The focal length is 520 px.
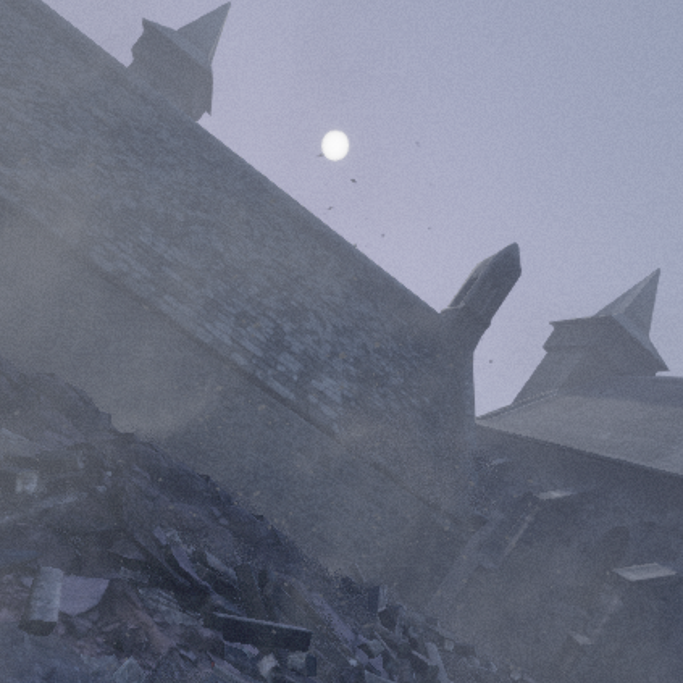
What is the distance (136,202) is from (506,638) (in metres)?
16.5

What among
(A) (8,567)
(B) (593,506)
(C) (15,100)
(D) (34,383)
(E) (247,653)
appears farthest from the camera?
(B) (593,506)

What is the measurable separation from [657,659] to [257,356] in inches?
470

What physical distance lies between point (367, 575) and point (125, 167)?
1283 centimetres

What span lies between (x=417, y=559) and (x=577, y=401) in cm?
1440

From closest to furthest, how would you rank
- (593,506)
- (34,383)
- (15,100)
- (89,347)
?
(34,383) < (89,347) < (15,100) < (593,506)

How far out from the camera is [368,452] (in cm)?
1271

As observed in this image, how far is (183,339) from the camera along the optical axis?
39.6ft

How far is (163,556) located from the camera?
5426mm

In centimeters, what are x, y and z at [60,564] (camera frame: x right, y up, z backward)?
(-268, -213, -457)

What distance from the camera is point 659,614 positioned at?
39.8 ft

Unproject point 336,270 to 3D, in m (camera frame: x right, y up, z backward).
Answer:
(-0.22, 2.33, -17.96)

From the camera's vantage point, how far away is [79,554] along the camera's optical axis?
4934 millimetres

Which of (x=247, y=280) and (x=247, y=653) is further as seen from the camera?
(x=247, y=280)

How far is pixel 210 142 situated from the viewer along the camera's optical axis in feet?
61.1

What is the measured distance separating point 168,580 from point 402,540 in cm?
901

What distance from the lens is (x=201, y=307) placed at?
1268 cm

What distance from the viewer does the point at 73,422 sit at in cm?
832

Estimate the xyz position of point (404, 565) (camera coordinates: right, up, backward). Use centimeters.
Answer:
(159, -577, -1280)

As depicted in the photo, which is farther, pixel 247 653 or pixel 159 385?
pixel 159 385

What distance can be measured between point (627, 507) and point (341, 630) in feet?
36.3

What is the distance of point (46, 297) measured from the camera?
11363 mm

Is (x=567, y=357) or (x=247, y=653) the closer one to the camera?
(x=247, y=653)
